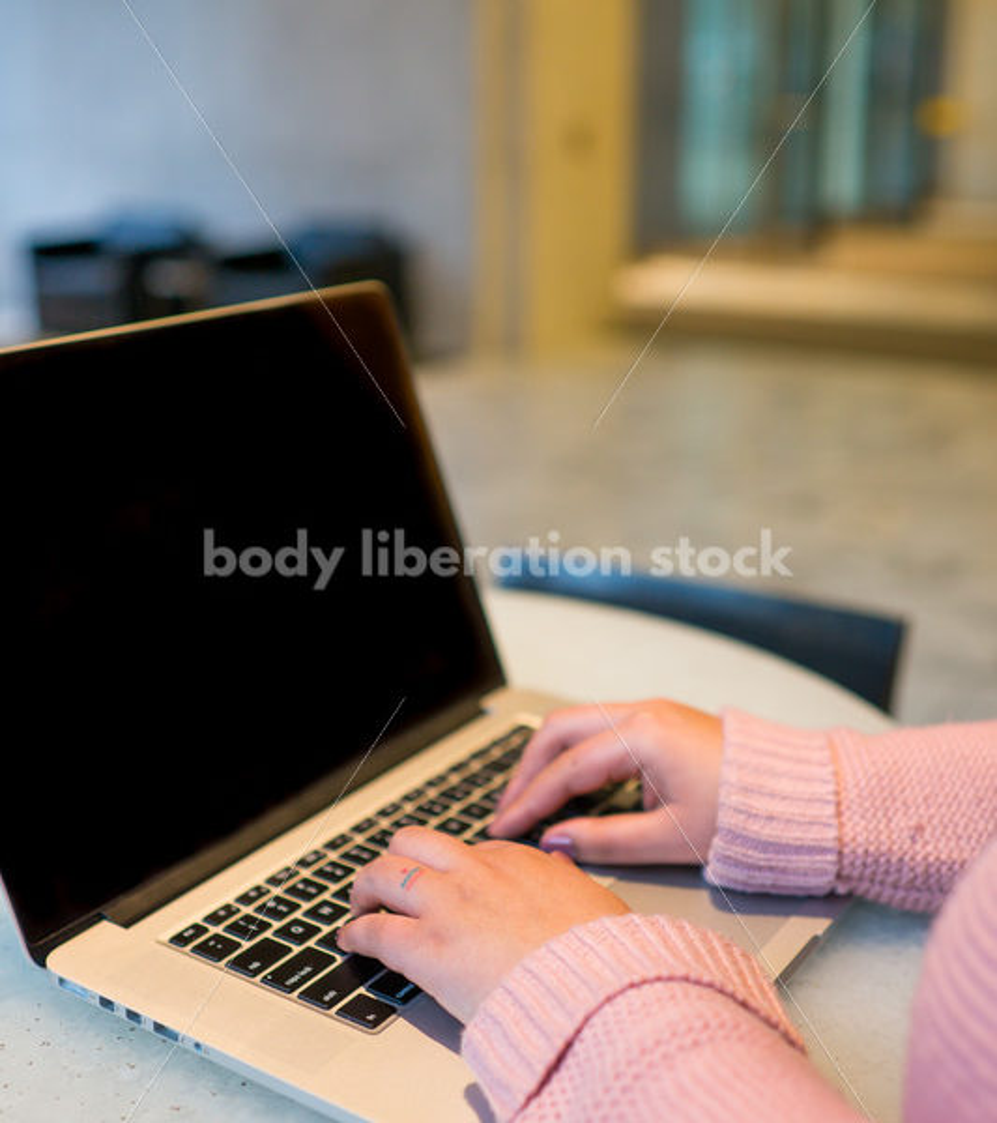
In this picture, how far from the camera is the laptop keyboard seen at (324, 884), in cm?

103.2 cm

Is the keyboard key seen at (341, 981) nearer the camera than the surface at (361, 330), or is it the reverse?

the keyboard key seen at (341, 981)

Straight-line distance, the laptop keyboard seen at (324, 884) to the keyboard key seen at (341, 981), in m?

0.086 m

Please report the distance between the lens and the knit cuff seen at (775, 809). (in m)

1.065 m

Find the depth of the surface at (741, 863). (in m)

1.056 m

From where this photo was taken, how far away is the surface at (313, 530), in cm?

115.8 cm

